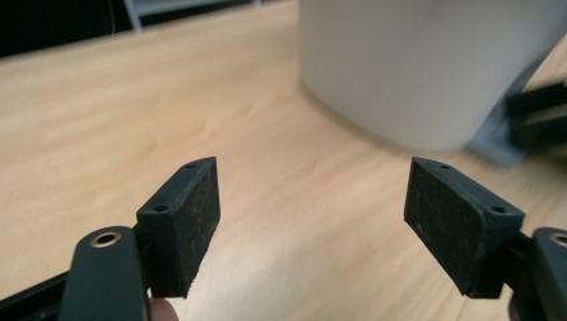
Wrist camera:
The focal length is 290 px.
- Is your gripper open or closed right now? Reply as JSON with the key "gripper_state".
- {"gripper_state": "open"}
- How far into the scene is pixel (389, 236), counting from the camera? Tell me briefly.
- I'd say 17.7 cm.
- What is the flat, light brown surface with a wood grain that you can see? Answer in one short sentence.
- It looks like a wooden tabletop.
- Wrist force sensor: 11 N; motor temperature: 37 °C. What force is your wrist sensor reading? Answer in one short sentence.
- My wrist force sensor reads 11 N.
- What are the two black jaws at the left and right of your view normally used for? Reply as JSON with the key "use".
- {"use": "gripping and holding objects"}
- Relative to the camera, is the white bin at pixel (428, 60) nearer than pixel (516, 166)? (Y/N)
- Y
